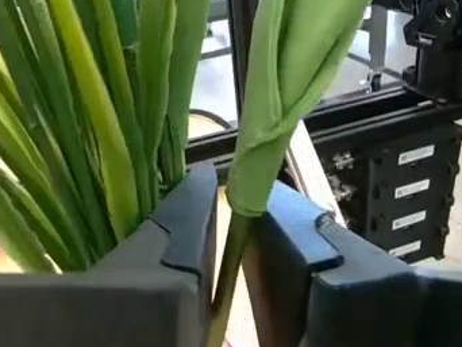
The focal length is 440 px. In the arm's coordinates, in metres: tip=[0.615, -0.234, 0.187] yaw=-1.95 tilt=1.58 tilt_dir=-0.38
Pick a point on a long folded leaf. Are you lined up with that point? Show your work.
Long folded leaf: at (288, 69)
Spot straight below the gripper: (223, 189)
Offset right in the image ≈ 0.013 m
Offset up in the image ≈ -0.020 m (as if seen from straight overhead; perspective puts the point's pixel above the landing spot)
Image right, in the arm's axes = (cos(yaw), sin(yaw)) = (cos(-1.95), sin(-1.95)) = (-0.370, -0.929)
Image up, in the arm's axes = (-sin(yaw), cos(yaw)) = (0.929, -0.370)
Move = offset right × image right + offset up × image up = 0.013 × (-0.370, -0.929) + (-0.020) × (0.929, -0.370) = (-0.023, -0.005) m
New position = tip + move = (0.615, -0.234) + (-0.023, -0.005) = (0.592, -0.239) m
Length of the move = √((-0.023)² + (-0.005)²) = 0.024 m
Lined up (within 0.02 m)? 0.024 ≥ 0.02, so no
